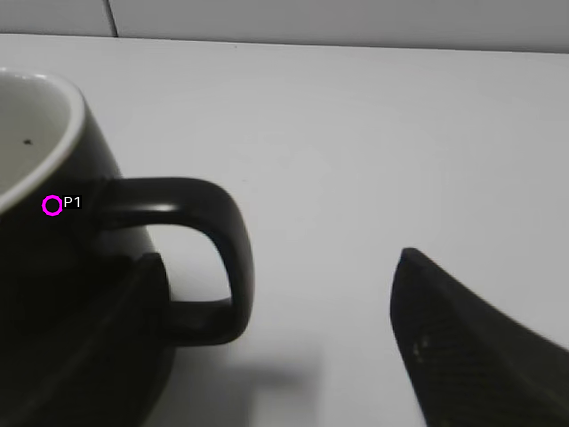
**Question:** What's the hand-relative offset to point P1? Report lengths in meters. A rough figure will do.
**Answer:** 0.04 to the left, 0.04 up, 0.03 back

